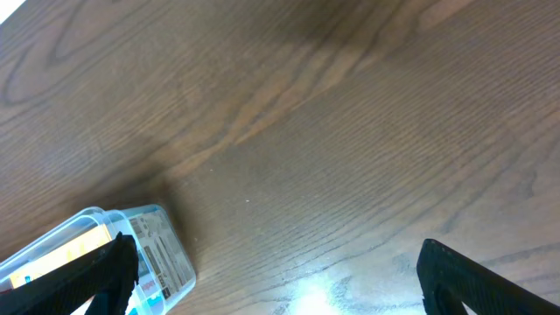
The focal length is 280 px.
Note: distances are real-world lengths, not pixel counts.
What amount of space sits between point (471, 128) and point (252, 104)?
0.217 metres

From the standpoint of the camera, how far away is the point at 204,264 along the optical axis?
33.6 centimetres

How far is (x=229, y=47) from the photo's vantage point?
0.322m

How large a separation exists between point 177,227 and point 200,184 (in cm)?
6.2

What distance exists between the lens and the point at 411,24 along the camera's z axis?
10.73 inches

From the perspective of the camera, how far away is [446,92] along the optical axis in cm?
26.6

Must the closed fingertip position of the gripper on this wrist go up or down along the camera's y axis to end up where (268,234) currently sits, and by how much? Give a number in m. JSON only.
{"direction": "down", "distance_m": 0.051}

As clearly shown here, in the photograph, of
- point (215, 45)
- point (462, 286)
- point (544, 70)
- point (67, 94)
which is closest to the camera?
point (462, 286)

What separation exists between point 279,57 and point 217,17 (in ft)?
0.296

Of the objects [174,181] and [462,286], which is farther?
[174,181]

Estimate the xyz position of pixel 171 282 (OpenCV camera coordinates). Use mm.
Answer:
(-111, 131, 294)

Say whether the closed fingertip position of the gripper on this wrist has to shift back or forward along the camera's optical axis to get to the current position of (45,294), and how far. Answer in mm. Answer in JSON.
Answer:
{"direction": "back", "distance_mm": 36}

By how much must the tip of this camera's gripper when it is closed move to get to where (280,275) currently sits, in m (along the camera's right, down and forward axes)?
(0.004, 0.096, 0.217)

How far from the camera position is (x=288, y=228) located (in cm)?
30.8

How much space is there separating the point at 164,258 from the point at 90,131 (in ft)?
0.676

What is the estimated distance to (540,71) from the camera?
0.246 m

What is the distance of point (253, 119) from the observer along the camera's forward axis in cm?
31.6

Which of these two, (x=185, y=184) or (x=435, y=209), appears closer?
(x=435, y=209)

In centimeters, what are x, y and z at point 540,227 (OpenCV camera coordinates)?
(23.2, 6.2, 24.8)

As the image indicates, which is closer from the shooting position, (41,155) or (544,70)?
(544,70)

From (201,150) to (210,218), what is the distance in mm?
80

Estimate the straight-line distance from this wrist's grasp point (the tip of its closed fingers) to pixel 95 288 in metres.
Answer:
0.052

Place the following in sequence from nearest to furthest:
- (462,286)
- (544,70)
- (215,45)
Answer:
(462,286) → (544,70) → (215,45)

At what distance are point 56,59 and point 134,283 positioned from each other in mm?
429

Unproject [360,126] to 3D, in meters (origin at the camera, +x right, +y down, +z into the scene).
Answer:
(0.083, -0.030, 0.287)

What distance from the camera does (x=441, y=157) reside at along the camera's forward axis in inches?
10.54

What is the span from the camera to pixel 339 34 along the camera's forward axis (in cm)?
29.1
